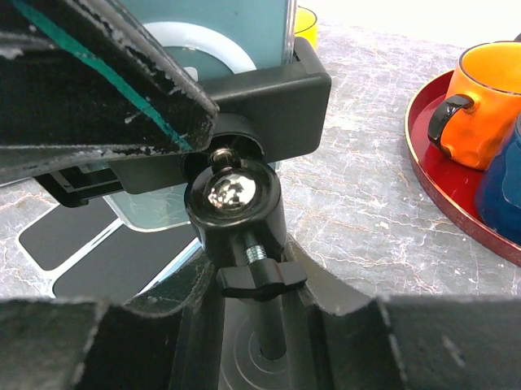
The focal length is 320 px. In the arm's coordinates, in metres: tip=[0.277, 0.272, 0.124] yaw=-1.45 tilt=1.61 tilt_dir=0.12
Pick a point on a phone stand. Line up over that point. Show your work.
Phone stand: at (232, 191)
Going straight down, the gripper lands at: (254, 240)
Gap right in the image ≈ 0.000 m
Gap up in the image ≈ -0.026 m (measured in the arm's xy plane; from this camera angle, the point appears above the landing spot)
Image right, in the arm's axes = (cos(yaw), sin(yaw)) = (cos(-1.45), sin(-1.45)) = (0.121, -0.993)
Image up, in the arm's axes = (-sin(yaw), cos(yaw)) = (0.993, 0.121)
Move = gap right · image right + gap up · image up = 0.000 · (0.121, -0.993) + (-0.026) · (0.993, 0.121) = (-0.026, -0.003) m
Target = tip + move = (0.277, 0.272) + (-0.026, -0.003) = (0.251, 0.269) m
Distance to move = √((-0.026)² + (-0.003)²) = 0.026 m
Lined up before moving (within 0.02 m)? 0.026 ≥ 0.02, so no
